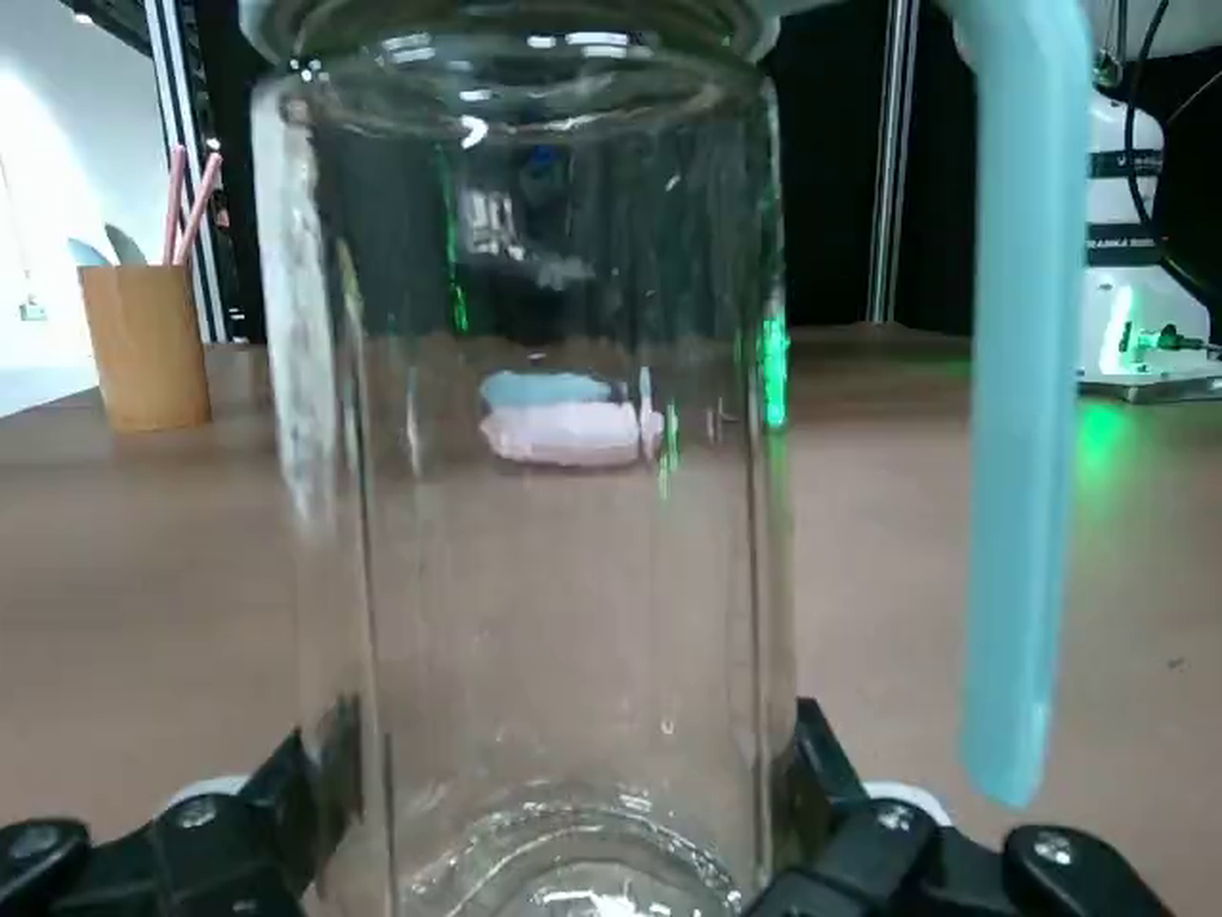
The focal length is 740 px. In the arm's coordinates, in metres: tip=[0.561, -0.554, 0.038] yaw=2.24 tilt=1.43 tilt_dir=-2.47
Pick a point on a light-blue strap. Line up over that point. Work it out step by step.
Light-blue strap: at (1022, 383)
Going straight down, the gripper lands at: (584, 862)
Gap right in the image: about 0.060 m
Gap up in the image: about -0.051 m, after correcting for the viewing angle (in raw pixels, the point is above the landing spot)
Image right, in the arm's axes = (cos(yaw), sin(yaw)) = (cos(2.24), sin(2.24)) = (-0.620, 0.784)
Image up, in the arm's axes = (-sin(yaw), cos(yaw)) = (-0.784, -0.620)
Move = gap right * image right + gap up * image up = 0.060 * (-0.620, 0.784) + (-0.051) * (-0.784, -0.620) = (0.003, 0.079) m
Target = tip + move = (0.561, -0.554) + (0.003, 0.079) = (0.564, -0.475) m
Length of the move = sqrt(0.003^2 + 0.079^2) = 0.079 m
Already lined up (within 0.02 m)? 0.079 >= 0.02, so no
